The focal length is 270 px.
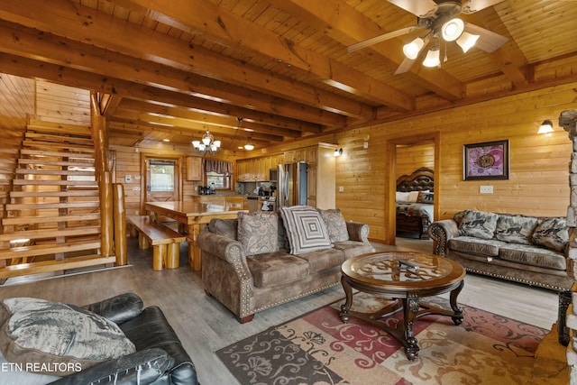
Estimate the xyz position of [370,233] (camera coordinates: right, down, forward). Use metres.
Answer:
(1.79, 0.88, 5.77)

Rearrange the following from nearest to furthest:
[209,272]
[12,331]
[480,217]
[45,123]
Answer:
[12,331] < [209,272] < [480,217] < [45,123]

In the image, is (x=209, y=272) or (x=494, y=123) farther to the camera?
(x=494, y=123)

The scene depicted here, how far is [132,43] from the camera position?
2.66 metres

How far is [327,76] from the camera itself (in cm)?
345

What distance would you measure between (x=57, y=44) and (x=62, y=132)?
370 cm

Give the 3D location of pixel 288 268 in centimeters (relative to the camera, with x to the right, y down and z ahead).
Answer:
(0, 73, 255)

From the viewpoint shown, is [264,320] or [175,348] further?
[264,320]

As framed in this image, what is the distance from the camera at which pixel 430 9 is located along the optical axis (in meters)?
1.84

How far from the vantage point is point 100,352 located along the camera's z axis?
36.8 inches

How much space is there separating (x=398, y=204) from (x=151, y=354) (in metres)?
6.96

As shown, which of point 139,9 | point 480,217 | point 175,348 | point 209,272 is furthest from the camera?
point 480,217

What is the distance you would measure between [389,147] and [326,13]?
3659mm

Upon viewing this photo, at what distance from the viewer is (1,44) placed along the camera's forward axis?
8.67ft

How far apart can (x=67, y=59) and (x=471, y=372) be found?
4691mm

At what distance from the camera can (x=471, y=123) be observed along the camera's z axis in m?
4.38

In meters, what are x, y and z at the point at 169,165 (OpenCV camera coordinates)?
(-3.85, -0.88, 8.62)

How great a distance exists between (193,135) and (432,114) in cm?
569

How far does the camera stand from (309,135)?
737 centimetres

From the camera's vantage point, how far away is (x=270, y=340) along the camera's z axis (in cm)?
211

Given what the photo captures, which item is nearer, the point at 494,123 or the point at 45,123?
the point at 494,123

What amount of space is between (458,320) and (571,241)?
1.46 m

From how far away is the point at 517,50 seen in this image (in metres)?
3.03
